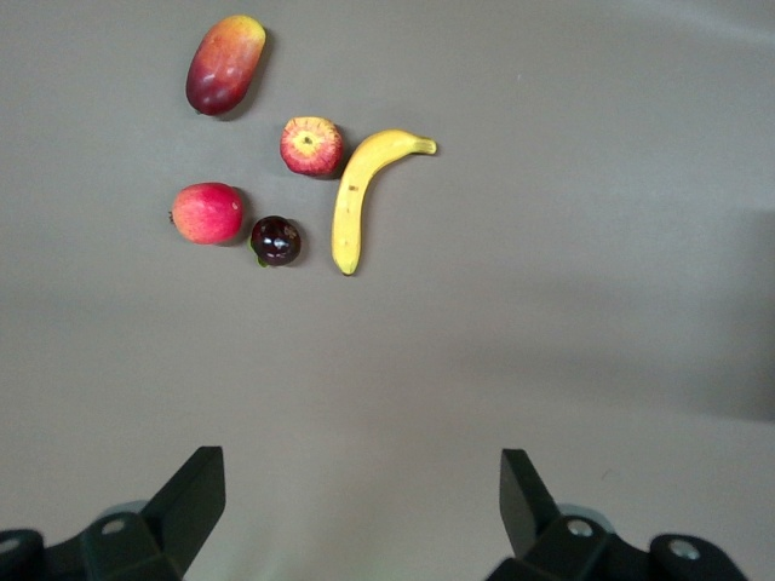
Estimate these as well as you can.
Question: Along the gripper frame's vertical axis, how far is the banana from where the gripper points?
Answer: Up by 199 millimeters

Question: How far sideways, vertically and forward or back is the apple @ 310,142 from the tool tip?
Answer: Left by 80 millimeters / up by 201 millimeters / forward by 375 millimeters

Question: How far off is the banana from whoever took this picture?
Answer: 544 millimeters

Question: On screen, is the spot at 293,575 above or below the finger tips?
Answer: Below

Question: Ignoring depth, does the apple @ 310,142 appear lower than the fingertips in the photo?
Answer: No

